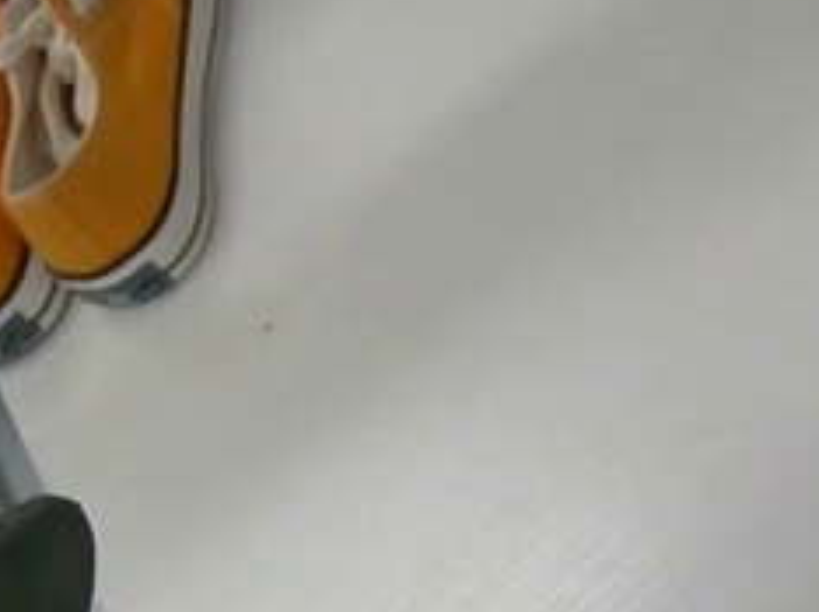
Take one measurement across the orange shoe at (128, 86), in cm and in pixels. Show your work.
Actual size ~ 7.9 cm
Edges: (10, 80), (209, 91)
Size in the image = sqrt((209 - 10)**2 + (91 - 80)**2) = 199 px
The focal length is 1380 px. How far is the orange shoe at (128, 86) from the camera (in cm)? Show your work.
Depth = focal length * actual size / size in the image = 1380 * 7.9 / 199 = 54.8 cm
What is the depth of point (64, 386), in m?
0.543
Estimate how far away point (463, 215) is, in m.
0.505
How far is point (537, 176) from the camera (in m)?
0.501
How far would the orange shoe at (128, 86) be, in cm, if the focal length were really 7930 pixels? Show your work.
Depth = focal length * actual size / size in the image = 7930 * 7.9 / 199 = 314.8 cm
